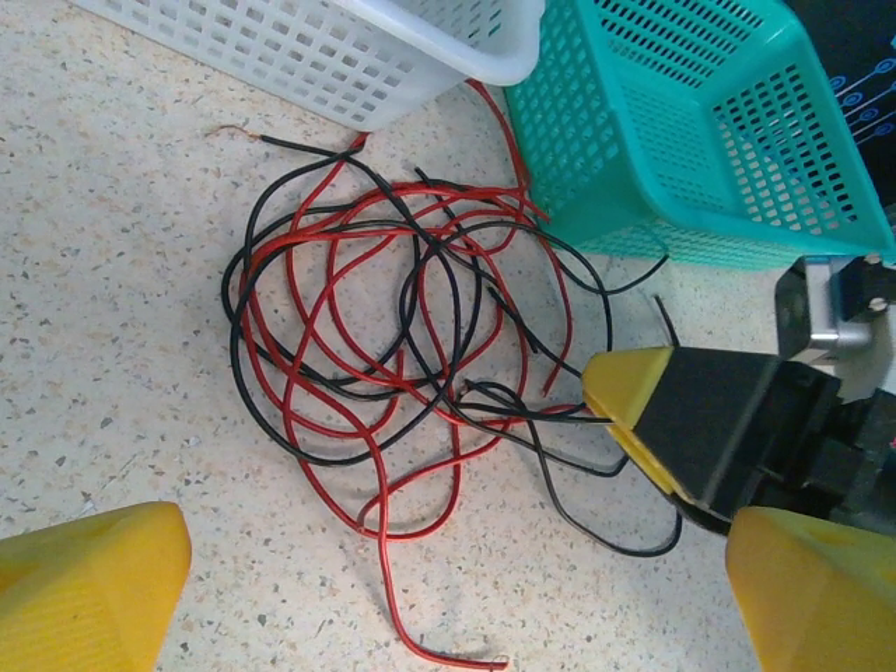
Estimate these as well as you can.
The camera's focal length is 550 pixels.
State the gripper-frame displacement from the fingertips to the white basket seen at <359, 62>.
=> 0.045 m to the left, 0.071 m up, 0.203 m forward
